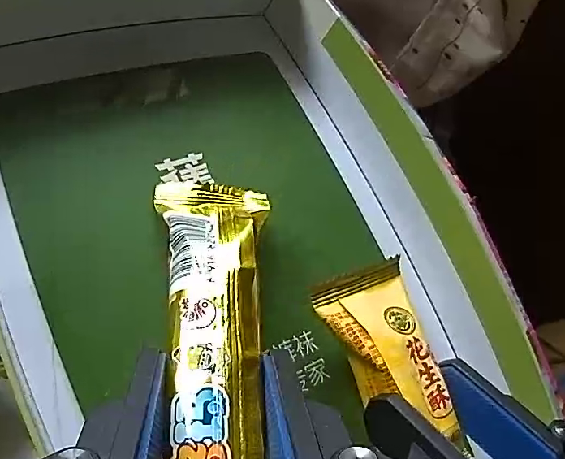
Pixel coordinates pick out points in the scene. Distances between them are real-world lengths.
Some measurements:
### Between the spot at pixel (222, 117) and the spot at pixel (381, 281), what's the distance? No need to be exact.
83mm or so.

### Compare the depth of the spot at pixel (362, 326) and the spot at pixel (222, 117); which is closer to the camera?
The spot at pixel (362, 326), it seems.

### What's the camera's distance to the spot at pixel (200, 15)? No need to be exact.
195mm from the camera.

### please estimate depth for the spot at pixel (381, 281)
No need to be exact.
164mm or so.

